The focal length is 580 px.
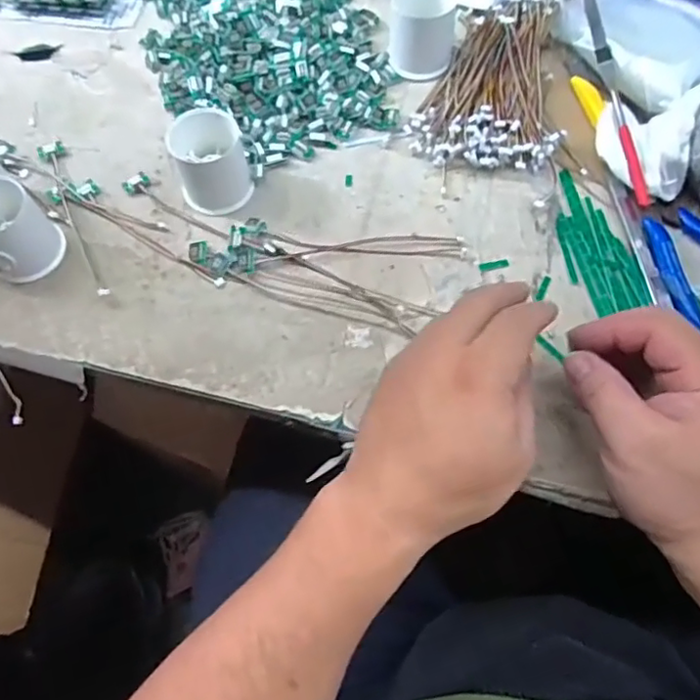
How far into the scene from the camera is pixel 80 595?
815 mm

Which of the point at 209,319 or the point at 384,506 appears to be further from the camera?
the point at 209,319

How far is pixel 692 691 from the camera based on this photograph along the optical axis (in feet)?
1.16

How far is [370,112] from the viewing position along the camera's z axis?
46.9 centimetres

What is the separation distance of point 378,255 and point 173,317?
0.501ft

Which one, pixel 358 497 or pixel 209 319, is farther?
pixel 209 319

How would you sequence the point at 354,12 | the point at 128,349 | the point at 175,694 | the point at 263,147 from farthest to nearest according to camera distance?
1. the point at 354,12
2. the point at 263,147
3. the point at 128,349
4. the point at 175,694

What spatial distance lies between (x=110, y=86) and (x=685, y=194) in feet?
1.54

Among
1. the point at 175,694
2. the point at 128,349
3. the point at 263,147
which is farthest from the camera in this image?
the point at 263,147

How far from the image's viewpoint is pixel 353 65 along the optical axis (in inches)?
19.36

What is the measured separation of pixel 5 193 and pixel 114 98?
0.15 metres

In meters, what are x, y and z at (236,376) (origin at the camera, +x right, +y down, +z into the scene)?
(-0.076, 0.018, 0.385)

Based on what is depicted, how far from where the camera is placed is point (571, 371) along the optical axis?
12.75 inches

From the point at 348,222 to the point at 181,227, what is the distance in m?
0.13

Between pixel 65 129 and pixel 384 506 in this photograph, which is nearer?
pixel 384 506

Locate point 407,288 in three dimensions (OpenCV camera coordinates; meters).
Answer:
(0.040, -0.043, 0.412)

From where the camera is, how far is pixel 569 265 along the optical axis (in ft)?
1.36

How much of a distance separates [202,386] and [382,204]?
7.53 inches

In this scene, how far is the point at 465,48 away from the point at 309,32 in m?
0.13

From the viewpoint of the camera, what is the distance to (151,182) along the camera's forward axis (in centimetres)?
45.2

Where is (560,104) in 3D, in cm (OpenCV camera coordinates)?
(17.3, -20.2, 48.4)

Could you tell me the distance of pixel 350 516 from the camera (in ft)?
0.93

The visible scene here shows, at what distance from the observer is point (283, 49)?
1.587 ft
